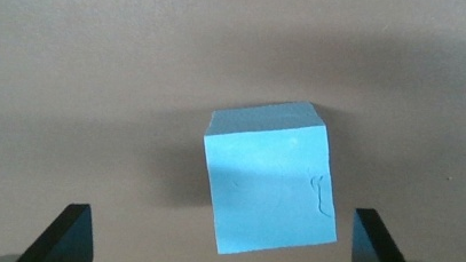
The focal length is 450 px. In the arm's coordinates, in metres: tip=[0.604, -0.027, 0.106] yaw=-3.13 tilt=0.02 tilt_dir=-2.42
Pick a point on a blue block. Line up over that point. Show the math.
Blue block: at (266, 150)
Where the gripper would land: (227, 191)
Error right in the picture ≈ 0.018 m
Error up in the picture ≈ 0.020 m
Picture right, in the arm's axes = (cos(yaw), sin(yaw)) = (cos(-3.13), sin(-3.13)) = (-1.000, -0.012)
Picture up, in the arm's axes = (-sin(yaw), cos(yaw)) = (0.012, -1.000)
Move = error right · picture right + error up · picture up = 0.018 · (-1.000, -0.012) + 0.020 · (0.012, -1.000) = (-0.018, -0.020) m
Goal = tip + move = (0.604, -0.027) + (-0.018, -0.020) = (0.586, -0.047) m
Distance to move = √((-0.018)² + (-0.020)²) = 0.027 m
Lined up already (within 0.02 m)? 0.027 ≥ 0.02, so no
